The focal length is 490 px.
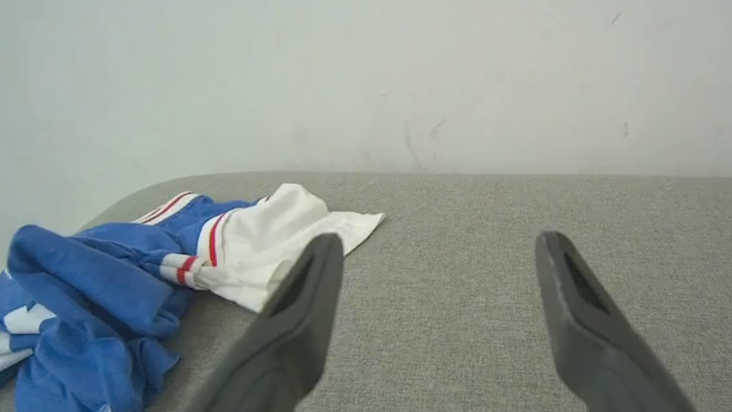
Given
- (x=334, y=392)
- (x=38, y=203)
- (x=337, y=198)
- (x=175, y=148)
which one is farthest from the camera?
(x=38, y=203)

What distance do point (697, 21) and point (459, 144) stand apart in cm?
30.2

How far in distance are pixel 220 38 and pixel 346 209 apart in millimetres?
317

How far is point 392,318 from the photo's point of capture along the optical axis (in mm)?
312

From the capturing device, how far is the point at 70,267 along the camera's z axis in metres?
0.282

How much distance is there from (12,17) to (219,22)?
284 mm

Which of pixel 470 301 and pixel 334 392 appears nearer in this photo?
pixel 334 392

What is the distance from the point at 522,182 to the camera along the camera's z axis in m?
0.453

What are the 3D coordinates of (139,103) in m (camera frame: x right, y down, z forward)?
(-0.299, -0.139, 0.716)

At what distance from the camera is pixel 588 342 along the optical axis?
0.235ft

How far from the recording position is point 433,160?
0.642m

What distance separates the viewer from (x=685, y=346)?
0.251 m

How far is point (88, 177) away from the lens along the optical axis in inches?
32.25

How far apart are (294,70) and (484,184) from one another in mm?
297

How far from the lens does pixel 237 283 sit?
340 millimetres

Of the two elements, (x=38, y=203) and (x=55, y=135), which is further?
(x=38, y=203)

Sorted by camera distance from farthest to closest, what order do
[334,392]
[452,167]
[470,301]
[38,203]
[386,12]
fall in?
1. [38,203]
2. [452,167]
3. [386,12]
4. [470,301]
5. [334,392]

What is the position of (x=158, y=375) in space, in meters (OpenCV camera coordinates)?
(-0.109, 0.090, 0.292)

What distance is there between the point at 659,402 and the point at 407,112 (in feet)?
1.881

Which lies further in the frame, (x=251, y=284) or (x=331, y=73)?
(x=331, y=73)

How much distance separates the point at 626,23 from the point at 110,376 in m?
0.530

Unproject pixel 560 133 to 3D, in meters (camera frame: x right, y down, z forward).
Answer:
(0.234, -0.088, 0.571)

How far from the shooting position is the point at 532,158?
0.600m
